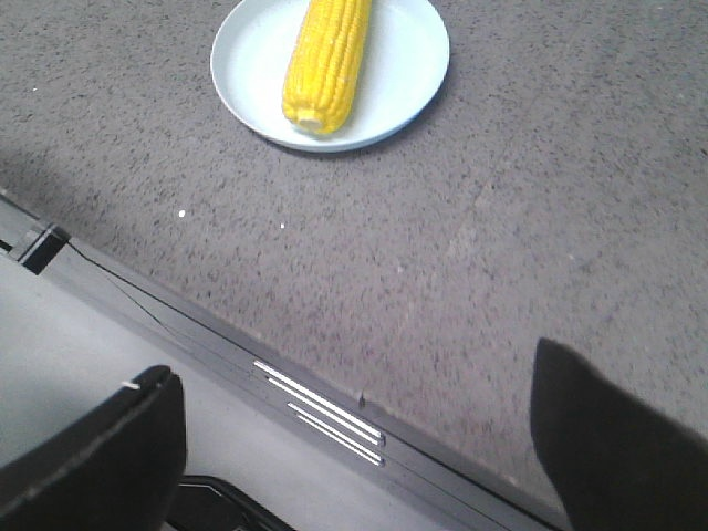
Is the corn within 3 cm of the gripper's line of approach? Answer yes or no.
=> No.
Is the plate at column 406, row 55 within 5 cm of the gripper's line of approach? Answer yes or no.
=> No.
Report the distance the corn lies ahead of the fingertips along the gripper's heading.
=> 30.8 cm.
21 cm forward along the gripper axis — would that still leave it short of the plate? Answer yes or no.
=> Yes.
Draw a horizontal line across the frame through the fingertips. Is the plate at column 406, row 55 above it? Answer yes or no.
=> Yes.
